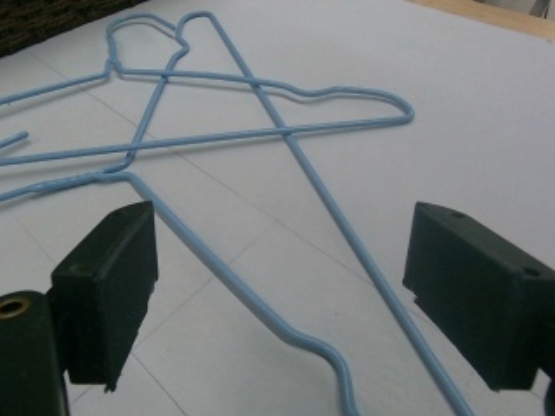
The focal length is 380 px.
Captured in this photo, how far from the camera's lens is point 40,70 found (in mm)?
285

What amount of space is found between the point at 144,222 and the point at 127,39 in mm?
298

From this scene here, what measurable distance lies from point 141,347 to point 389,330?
0.10 m

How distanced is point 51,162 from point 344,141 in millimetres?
182

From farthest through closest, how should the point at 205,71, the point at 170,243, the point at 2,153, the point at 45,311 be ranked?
1. the point at 205,71
2. the point at 2,153
3. the point at 170,243
4. the point at 45,311

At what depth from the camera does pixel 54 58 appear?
0.975 feet

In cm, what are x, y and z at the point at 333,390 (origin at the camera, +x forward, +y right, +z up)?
(14.5, 2.1, -7.0)

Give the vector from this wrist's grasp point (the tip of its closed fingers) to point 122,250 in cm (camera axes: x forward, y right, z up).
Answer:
(-3.9, -3.1, -0.2)

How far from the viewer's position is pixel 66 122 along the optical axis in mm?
244

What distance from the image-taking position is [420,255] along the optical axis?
0.311 feet

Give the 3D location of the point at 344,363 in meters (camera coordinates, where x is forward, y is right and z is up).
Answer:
(0.151, 0.026, -0.061)

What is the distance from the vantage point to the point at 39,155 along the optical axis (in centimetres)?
21.7

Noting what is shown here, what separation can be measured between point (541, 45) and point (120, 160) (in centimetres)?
34.7

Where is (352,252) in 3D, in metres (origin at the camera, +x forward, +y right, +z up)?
(0.187, 0.036, -0.022)

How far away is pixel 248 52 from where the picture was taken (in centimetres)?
31.1

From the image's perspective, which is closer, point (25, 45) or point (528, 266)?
point (528, 266)

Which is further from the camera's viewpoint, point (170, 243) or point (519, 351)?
point (170, 243)

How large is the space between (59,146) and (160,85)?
85 mm

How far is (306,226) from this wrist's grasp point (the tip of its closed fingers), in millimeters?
85

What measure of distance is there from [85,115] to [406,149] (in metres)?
0.21

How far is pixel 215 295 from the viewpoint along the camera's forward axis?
0.553 feet

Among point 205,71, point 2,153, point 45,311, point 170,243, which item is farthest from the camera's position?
point 205,71

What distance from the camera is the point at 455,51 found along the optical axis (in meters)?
0.32

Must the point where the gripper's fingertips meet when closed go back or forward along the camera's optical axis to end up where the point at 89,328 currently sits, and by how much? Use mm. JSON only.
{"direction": "back", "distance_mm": 48}

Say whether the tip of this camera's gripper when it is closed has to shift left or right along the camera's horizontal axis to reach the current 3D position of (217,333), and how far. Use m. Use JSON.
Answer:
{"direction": "left", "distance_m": 0.025}

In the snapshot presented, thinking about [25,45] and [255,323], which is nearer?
[255,323]

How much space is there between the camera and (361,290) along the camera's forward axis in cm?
17.4
